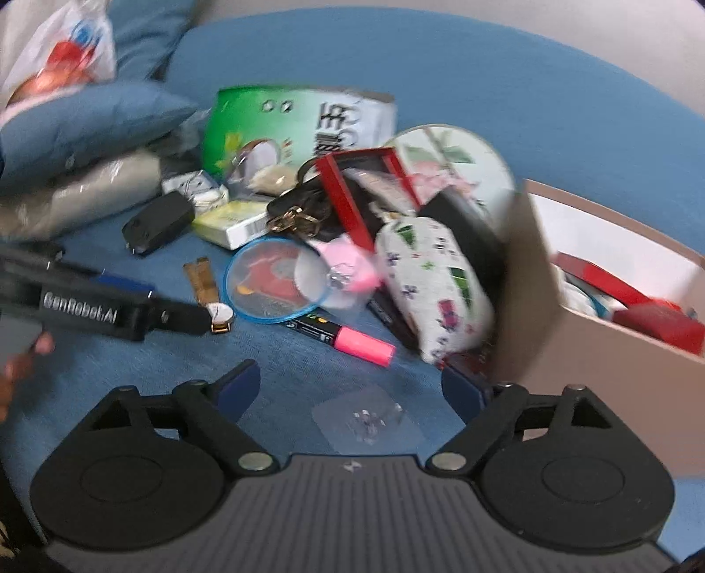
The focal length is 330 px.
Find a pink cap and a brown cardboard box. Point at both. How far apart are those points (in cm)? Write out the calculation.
Pink cap: pixel (351, 341), depth ≈ 23.7 cm
Brown cardboard box: pixel (549, 347), depth ≈ 13.6 cm
Difference in the image plane ≈ 9.6 cm
Depth difference = 23.7 − 13.6 = 10.1 cm
Distance = √(difference in the image plane² + depth difference²) = √(9.6² + 10.1²) = 13.9 cm
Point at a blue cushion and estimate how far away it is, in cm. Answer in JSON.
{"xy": [106, 120], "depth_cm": 25.8}
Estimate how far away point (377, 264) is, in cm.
27.3
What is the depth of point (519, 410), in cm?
7.4
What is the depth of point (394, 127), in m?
0.391
